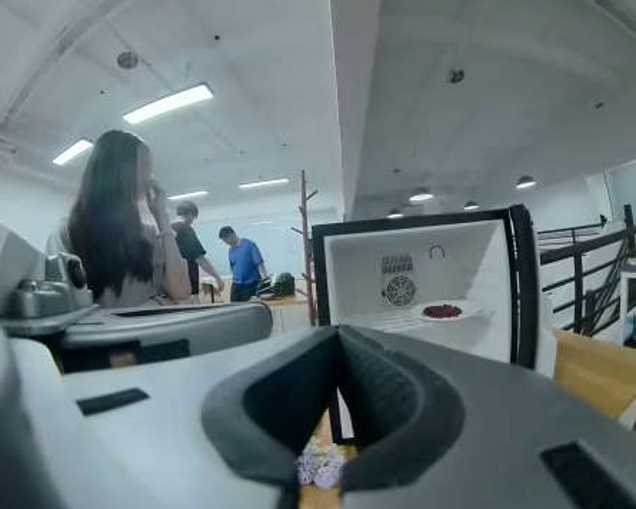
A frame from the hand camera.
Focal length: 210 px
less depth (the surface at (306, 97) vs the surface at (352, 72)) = the surface at (352, 72)
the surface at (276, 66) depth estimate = 2.14 metres
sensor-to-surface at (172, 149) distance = 3.85 metres
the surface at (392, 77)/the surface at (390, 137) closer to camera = the surface at (392, 77)
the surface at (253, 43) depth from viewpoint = 1.75 metres
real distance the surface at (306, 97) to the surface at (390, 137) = 1.75 metres
